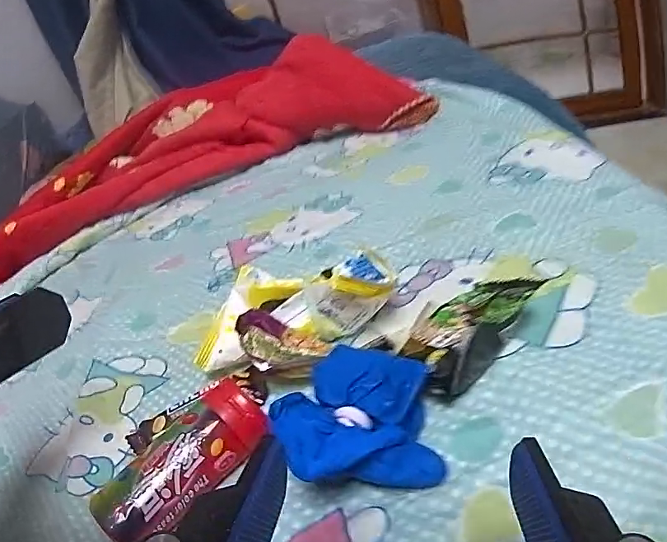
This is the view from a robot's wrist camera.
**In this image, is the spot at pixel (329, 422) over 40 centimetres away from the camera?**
No.

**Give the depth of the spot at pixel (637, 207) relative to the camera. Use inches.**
About 11.1 inches.

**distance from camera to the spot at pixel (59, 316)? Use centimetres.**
About 14.1 centimetres.

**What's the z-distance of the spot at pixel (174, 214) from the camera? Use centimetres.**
About 51.8 centimetres.

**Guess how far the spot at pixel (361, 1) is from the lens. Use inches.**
About 64.0 inches.

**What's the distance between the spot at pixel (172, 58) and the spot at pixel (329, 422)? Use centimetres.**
About 133.3 centimetres.

